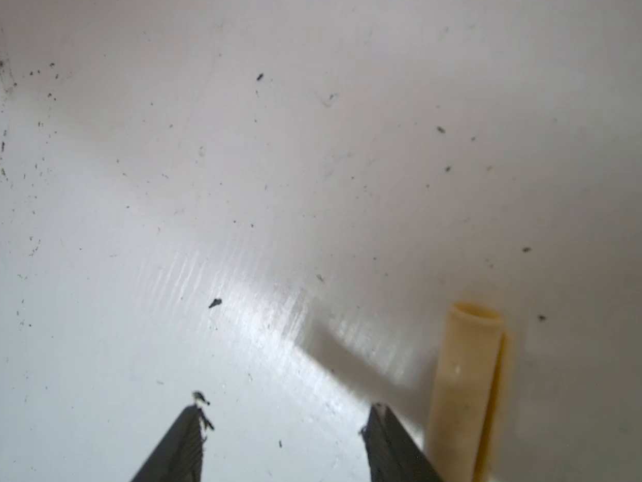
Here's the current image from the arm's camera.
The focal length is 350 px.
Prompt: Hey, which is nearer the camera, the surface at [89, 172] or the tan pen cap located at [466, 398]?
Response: the tan pen cap located at [466, 398]

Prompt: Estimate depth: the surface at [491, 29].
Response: about 92 millimetres

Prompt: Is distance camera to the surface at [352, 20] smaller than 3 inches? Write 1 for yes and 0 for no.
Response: 0

